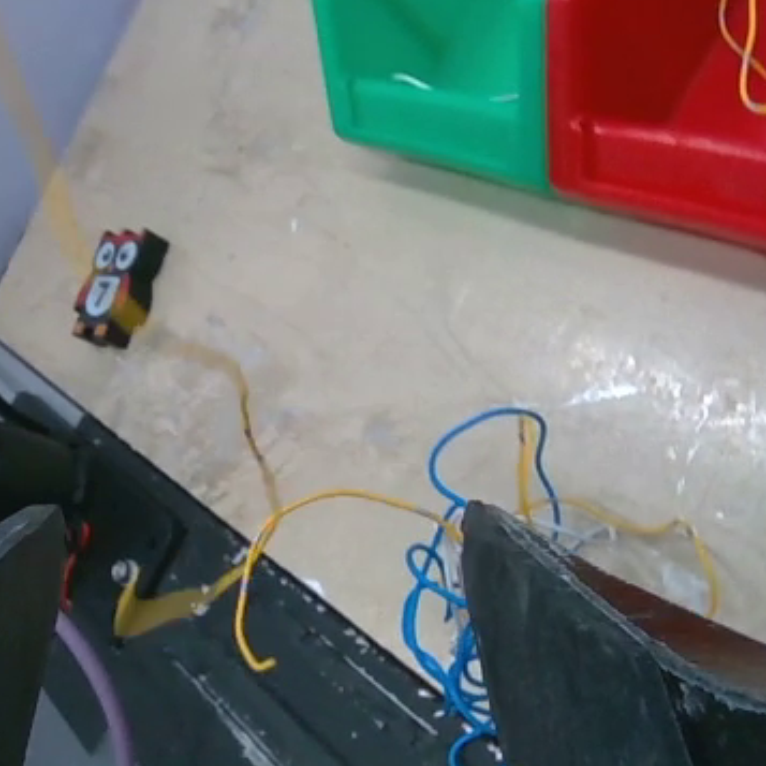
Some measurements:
How far forward until the jaws are level with the red plastic bin at (657, 138)?
(1) 23.2 cm
(2) 37.1 cm
(3) 59.5 cm
(4) 14.5 cm
Answer: 4
Left or right: which way must the jaws travel to line up with the red plastic bin at (657, 138)?
(1) left
(2) right
Answer: 2
Forward gap along the approach axis between gripper tips and the green plastic bin at (428, 3)?
(1) 29.0 cm
(2) 41.5 cm
Answer: 1
What lateral correction lines the TCP up with the green plastic bin at (428, 3)?
(1) left by 7.1 cm
(2) right by 7.1 cm
Answer: 2
